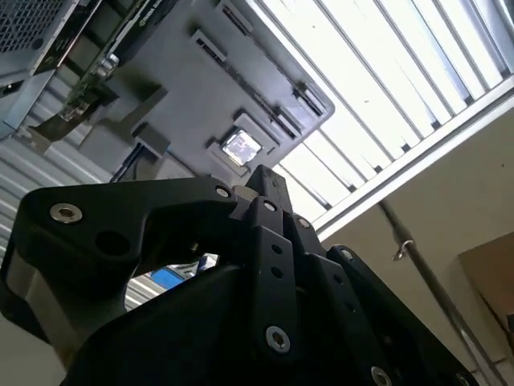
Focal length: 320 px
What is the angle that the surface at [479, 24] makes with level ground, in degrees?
0°
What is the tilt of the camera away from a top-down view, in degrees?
32°
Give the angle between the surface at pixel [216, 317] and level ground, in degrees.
85°
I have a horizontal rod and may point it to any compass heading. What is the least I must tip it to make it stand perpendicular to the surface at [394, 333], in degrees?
2°
